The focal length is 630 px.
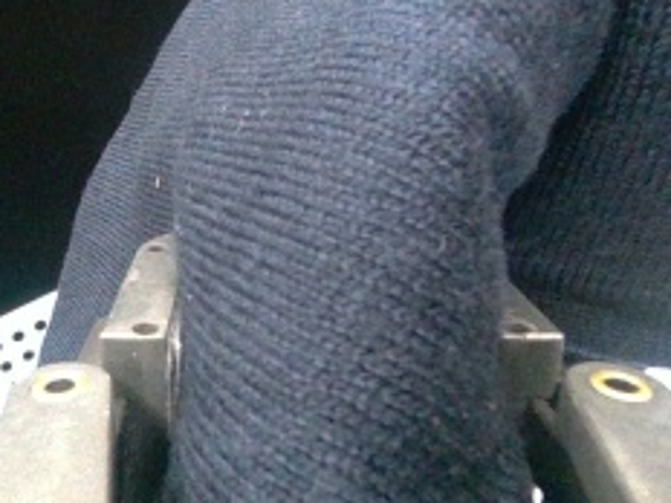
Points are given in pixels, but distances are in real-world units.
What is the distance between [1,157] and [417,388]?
3.628 ft

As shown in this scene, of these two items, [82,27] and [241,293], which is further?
[82,27]

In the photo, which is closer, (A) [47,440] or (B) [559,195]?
(A) [47,440]

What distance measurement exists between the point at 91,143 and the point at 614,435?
113.2 centimetres

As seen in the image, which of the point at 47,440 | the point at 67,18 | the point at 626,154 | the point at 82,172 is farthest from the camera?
the point at 82,172

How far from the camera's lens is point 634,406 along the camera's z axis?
7.0 cm

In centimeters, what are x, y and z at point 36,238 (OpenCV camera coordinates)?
(-54.5, -2.3, 107.9)

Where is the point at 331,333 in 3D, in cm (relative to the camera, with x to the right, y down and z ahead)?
(-0.1, 0.8, 6.5)

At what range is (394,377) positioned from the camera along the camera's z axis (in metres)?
0.063

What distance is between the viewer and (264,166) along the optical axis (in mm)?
75

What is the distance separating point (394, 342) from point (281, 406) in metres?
0.013

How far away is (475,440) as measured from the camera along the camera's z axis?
66mm

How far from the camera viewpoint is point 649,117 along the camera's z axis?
98mm

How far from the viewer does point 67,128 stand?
104.1cm

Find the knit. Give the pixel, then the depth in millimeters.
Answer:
(386, 183), 66 millimeters

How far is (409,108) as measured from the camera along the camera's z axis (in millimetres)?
68

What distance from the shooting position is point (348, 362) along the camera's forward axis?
0.209ft

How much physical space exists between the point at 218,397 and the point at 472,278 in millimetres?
30
